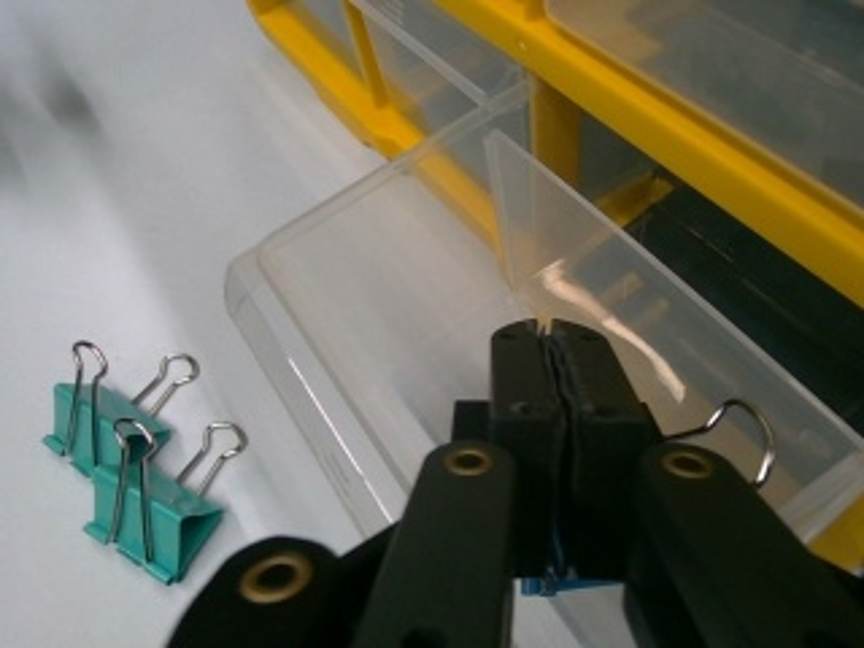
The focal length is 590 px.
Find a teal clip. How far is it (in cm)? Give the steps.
Pixel: (155, 517)
Edges: (98, 468), (220, 511)
Span in the image = √((220 − 98)² + (511 − 468)²) = 129 px
True span ≈ 4.4 cm
Distance from the camera = focal length × true span ÷ span in the image = 590 × 4.4 ÷ 129 = 20.1 cm
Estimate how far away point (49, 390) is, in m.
0.247
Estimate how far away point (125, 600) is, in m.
0.199
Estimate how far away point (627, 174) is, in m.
0.218
